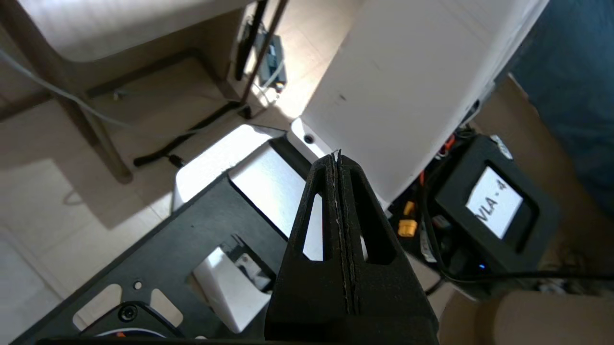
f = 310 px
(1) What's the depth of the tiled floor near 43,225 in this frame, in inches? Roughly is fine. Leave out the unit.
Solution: 31
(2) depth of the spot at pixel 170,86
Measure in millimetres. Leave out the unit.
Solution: 988
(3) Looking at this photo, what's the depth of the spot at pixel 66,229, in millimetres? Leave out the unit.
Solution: 797
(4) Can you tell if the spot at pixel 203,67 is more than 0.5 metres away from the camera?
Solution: yes
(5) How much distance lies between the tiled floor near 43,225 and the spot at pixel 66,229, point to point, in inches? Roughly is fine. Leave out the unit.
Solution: 2
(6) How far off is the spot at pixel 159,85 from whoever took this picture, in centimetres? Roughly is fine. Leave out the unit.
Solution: 98
